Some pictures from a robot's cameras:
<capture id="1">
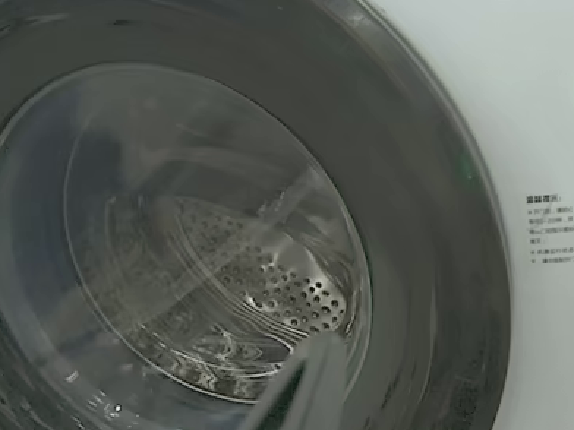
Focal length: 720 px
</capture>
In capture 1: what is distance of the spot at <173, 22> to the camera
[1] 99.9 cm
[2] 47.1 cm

2

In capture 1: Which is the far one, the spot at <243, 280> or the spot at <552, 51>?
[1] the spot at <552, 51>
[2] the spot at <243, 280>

2

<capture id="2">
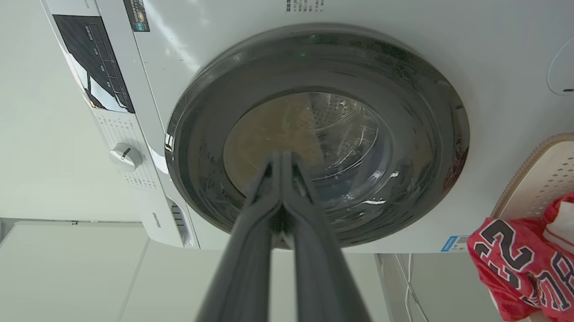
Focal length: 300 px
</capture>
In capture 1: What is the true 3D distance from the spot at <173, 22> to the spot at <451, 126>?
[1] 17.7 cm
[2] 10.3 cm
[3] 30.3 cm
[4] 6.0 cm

1

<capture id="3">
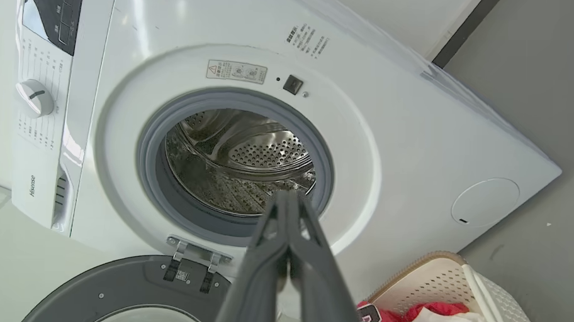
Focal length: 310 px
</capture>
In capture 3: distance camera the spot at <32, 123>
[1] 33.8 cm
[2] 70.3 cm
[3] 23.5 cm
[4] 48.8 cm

4

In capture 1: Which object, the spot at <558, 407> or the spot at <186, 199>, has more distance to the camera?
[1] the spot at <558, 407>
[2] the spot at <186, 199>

2

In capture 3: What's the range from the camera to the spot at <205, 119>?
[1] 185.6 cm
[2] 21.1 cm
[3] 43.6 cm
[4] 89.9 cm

4

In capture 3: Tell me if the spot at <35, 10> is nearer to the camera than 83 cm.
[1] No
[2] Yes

2

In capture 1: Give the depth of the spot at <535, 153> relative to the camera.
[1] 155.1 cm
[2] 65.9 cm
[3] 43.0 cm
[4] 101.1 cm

3

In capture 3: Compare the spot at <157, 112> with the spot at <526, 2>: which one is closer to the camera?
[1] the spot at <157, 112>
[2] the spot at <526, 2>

1

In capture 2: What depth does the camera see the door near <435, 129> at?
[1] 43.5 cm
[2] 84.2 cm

1

